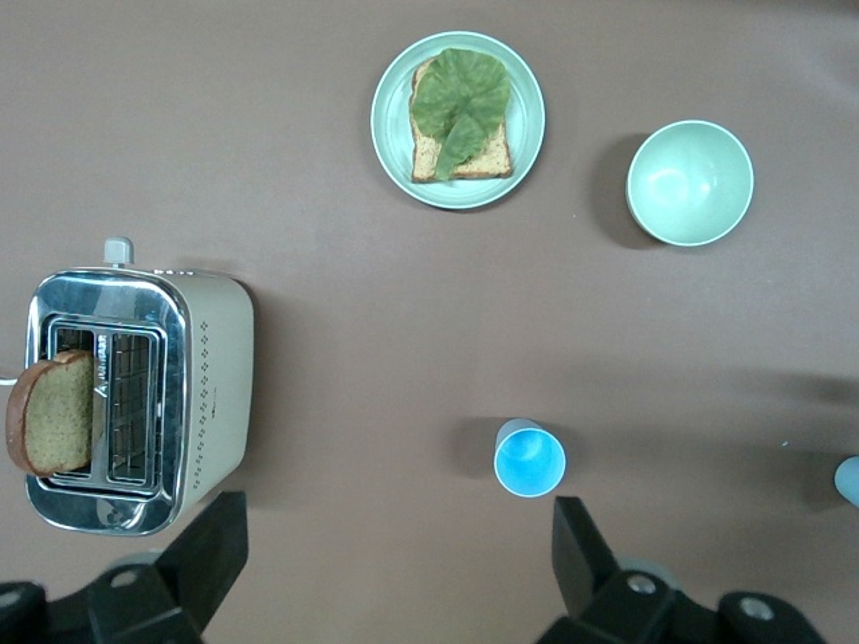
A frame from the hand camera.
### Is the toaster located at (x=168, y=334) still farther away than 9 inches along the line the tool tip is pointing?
Yep

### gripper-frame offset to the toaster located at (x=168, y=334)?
22.9 centimetres to the left, 2.9 centimetres up, 30.5 centimetres forward

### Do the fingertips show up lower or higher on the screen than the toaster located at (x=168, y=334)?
Lower

